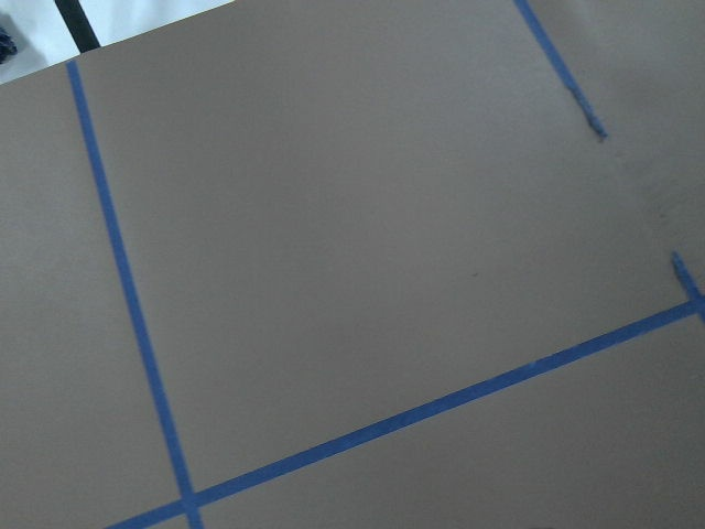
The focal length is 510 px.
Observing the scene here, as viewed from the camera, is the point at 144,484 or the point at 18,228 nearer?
the point at 144,484

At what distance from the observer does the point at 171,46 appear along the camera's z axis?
1.536ft

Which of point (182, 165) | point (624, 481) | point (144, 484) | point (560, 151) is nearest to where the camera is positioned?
point (624, 481)

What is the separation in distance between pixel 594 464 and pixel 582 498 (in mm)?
24

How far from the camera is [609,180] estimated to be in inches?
15.83

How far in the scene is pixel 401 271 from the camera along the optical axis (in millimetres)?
399

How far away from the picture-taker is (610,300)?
1.246 feet

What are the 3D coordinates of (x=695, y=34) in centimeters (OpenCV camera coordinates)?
(28.7, -19.5, 42.6)

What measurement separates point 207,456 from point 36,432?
0.454ft

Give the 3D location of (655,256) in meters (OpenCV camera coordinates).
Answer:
(0.228, -0.008, 0.384)

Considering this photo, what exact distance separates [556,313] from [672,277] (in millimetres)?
90

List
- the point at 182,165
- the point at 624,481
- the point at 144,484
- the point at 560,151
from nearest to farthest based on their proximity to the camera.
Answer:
the point at 624,481, the point at 144,484, the point at 560,151, the point at 182,165

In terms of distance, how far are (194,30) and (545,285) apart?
0.382 metres

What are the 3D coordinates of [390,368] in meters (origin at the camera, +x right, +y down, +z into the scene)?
(0.028, 0.075, 0.382)

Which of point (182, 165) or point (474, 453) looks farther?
point (182, 165)

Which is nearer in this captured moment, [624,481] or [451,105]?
[624,481]

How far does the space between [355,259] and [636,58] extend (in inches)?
11.37

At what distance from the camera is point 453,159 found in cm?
41.8

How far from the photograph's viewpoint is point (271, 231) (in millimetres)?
416

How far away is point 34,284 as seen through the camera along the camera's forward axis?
0.424m

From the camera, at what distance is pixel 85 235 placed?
43.0 centimetres

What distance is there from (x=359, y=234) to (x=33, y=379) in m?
0.283

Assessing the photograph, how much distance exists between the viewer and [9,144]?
460 mm
